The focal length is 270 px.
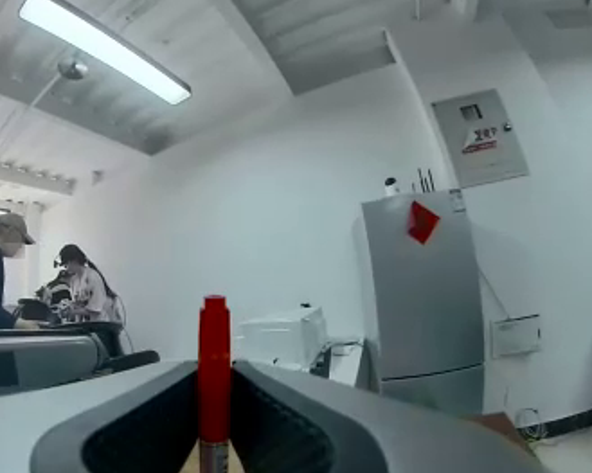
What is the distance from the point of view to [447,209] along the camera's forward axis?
1274 mm

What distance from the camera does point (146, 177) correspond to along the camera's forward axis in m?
2.652

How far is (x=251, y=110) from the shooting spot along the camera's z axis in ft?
7.551

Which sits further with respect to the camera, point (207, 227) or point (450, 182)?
point (207, 227)

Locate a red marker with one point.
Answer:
(213, 405)

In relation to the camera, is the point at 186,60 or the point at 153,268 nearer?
the point at 186,60

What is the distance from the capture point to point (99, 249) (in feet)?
9.130

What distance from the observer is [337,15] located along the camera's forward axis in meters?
1.641

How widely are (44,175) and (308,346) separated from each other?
4.128 m

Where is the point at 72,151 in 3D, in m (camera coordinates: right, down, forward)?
(-2.603, -1.049, 2.440)

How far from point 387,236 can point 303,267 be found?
816 millimetres

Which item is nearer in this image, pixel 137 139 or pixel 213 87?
pixel 213 87

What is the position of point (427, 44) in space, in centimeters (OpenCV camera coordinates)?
(98.3, -129.2, 167.1)

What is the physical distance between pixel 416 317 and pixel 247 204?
4.885 ft

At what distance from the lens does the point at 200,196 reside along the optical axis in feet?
7.735

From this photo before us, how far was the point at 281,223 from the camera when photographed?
2.079 m

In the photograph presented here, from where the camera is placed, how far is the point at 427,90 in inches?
65.04

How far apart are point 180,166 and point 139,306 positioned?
154.6 cm
